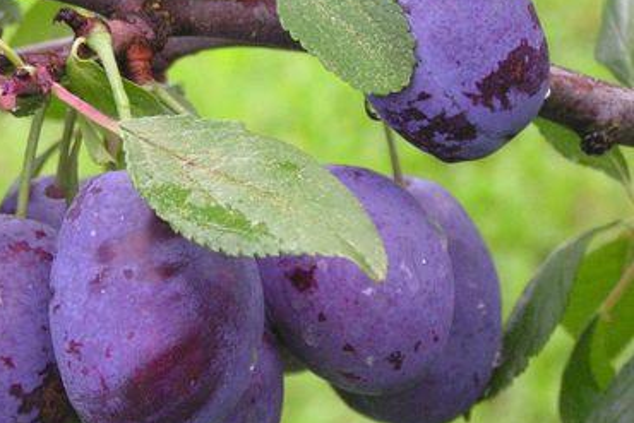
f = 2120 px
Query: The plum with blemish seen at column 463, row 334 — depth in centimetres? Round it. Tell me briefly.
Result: Around 44 centimetres.
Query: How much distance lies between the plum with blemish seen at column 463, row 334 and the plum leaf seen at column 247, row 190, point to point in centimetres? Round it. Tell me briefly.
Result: Approximately 11 centimetres.
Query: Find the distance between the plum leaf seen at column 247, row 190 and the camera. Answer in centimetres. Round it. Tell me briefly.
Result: Somewhere near 35 centimetres.
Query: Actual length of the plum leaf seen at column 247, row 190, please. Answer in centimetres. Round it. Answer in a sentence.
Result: That's around 5 centimetres.
